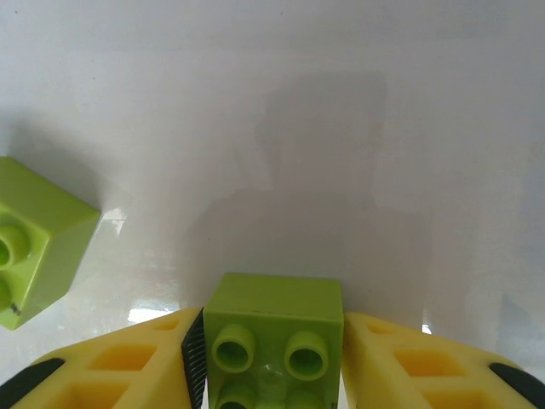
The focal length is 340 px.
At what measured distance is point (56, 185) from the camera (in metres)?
0.09

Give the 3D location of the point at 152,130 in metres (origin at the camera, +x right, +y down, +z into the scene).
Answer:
(-0.031, -0.019, 0.086)

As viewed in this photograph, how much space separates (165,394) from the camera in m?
0.06

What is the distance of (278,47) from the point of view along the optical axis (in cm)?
7.7

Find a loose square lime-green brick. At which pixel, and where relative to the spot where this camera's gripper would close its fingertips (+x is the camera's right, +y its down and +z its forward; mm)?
(34, 256), offset (-57, -22, -16)

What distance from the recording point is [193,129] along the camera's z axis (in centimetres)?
8.4

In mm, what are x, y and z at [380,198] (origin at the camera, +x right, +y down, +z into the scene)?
(27, -2, 82)

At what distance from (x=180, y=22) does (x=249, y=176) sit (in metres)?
0.04

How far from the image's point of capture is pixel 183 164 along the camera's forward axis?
8.7 centimetres

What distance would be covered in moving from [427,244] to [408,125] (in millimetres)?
30

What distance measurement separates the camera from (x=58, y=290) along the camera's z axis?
0.313 feet

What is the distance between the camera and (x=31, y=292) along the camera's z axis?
0.269 feet

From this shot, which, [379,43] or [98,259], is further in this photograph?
[98,259]

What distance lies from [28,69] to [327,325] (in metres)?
0.10

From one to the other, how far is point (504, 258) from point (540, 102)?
0.121ft

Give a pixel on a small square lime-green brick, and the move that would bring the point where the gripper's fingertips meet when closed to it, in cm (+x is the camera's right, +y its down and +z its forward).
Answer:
(272, 302), offset (-0.1, -1.0, -1.4)

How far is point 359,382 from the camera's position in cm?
7.7

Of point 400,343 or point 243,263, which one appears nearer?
point 400,343
